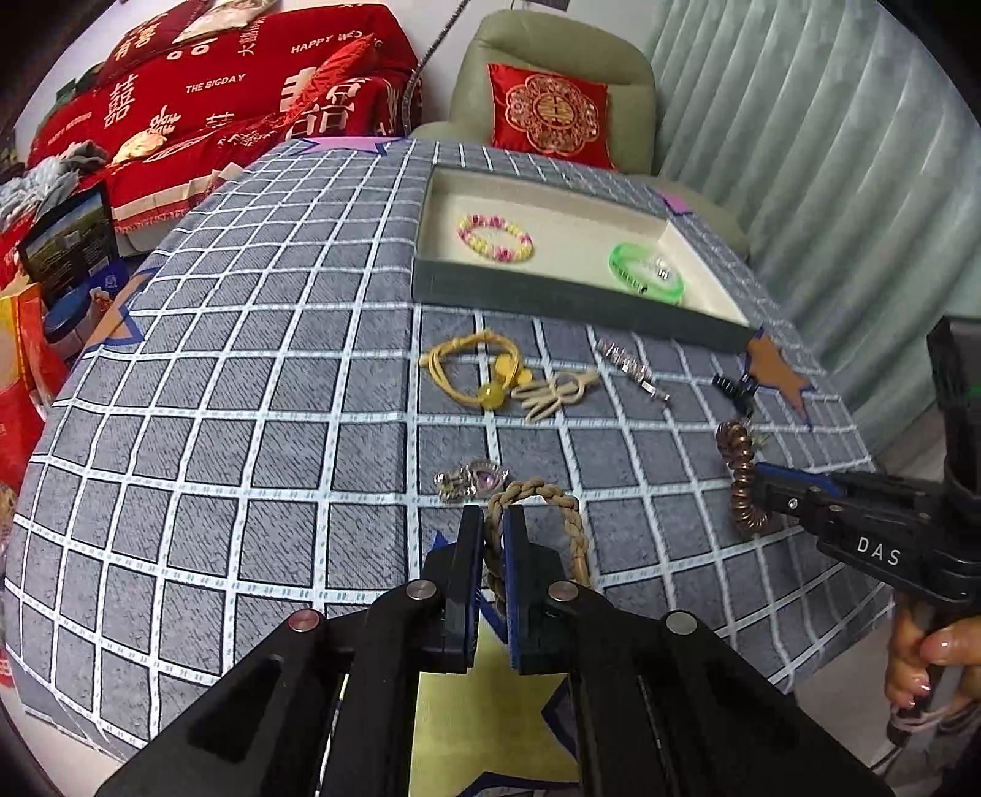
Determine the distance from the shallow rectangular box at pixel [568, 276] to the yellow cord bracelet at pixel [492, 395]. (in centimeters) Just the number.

15.6

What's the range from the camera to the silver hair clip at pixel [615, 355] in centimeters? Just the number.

24.4

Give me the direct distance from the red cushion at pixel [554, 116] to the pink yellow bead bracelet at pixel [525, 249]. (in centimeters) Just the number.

100.5

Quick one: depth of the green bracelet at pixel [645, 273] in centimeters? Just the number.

30.9

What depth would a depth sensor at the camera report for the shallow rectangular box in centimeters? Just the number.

29.2

